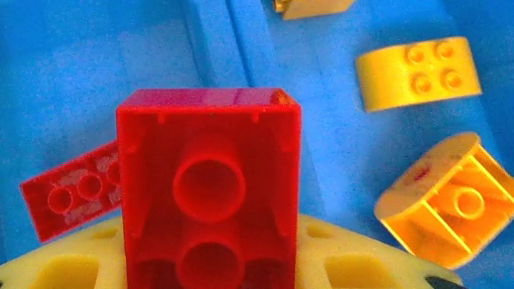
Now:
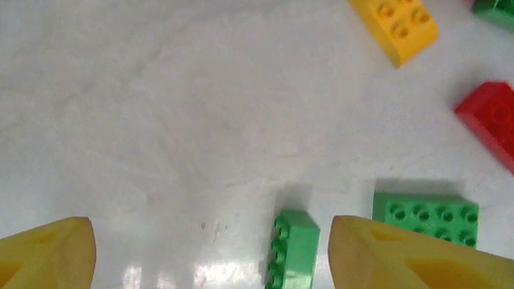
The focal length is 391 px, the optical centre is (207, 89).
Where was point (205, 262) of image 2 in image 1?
out of view
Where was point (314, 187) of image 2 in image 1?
out of view
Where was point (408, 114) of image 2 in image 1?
out of view
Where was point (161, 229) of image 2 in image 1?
out of view
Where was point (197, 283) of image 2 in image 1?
out of view
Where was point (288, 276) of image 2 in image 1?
out of view
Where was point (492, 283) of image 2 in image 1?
on the gripper
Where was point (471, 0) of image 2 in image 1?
out of view
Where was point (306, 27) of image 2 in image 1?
out of view
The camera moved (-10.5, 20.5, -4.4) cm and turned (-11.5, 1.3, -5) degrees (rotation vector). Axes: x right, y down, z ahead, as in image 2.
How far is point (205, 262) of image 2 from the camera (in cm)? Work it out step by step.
Match in image 1: out of view, so can't triangulate
Depth: about 27.6 cm
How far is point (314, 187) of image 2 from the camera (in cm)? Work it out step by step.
Match in image 1: out of view, so can't triangulate
Depth: about 27.6 cm
